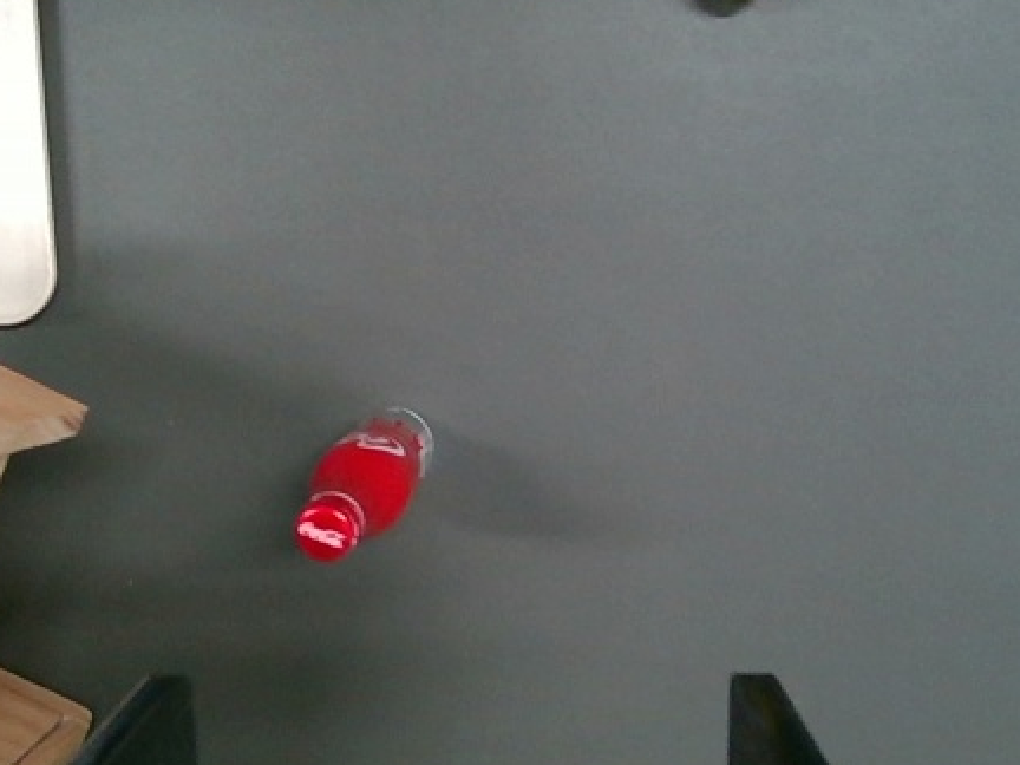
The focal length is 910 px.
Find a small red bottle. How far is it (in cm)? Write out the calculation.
Pixel: (364, 480)
Opposite edges: (328, 450), (397, 518)
Span in the image = √((397 - 328)² + (518 - 450)²) = 97 px
Actual span ≈ 5.1 cm
Depth = focal length · actual span / span in the image = 910 · 5.1 / 97 = 47.8 cm
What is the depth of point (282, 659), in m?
0.626
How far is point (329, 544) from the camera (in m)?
0.411
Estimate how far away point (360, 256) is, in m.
0.585
